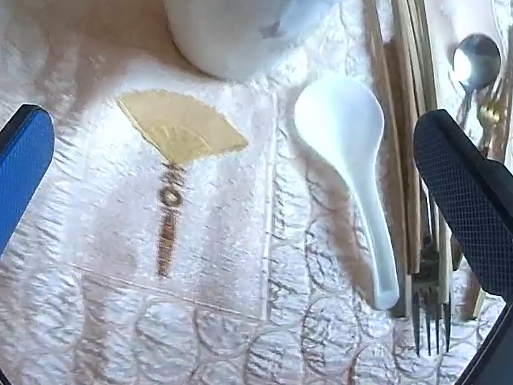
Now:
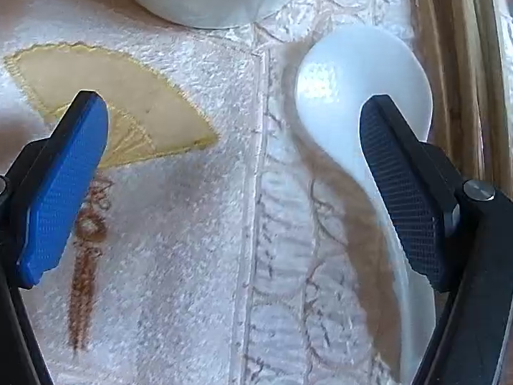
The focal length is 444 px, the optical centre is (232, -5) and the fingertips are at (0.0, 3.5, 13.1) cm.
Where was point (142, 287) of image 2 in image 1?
[203, 234]
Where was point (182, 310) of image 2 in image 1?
[228, 247]
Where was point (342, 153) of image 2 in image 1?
[327, 152]
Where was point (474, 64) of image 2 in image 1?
[416, 100]
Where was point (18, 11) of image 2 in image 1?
[120, 70]
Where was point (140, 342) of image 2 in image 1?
[202, 270]
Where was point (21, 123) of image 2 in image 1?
[128, 138]
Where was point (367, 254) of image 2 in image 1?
[345, 215]
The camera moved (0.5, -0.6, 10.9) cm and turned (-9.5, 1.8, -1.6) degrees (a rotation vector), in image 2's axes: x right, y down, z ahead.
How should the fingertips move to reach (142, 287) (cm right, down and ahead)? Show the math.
In image 1: (203, 234)
Lens distortion: too large to triangulate
Depth by eye ≈ 12.1 cm
Right of the camera ≈ -3.0 cm
Down from the camera ≈ 9.6 cm
From the fingertips = (right, down, depth) - fingertips = (-3.0, 9.6, 12.1) - (0.0, 3.5, 13.1) = (-3.0, 6.1, -1.0) cm
Is that point where the fingertips would close? no
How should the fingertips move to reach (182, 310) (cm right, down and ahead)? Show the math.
In image 1: (228, 247)
Lens distortion: too large to triangulate
Depth by eye ≈ 11.9 cm
Right of the camera ≈ -1.7 cm
Down from the camera ≈ 10.4 cm
From the fingertips = (right, down, depth) - fingertips = (-1.7, 10.4, 11.9) - (0.0, 3.5, 13.1) = (-1.7, 6.9, -1.2) cm
Is that point where the fingertips would close? no
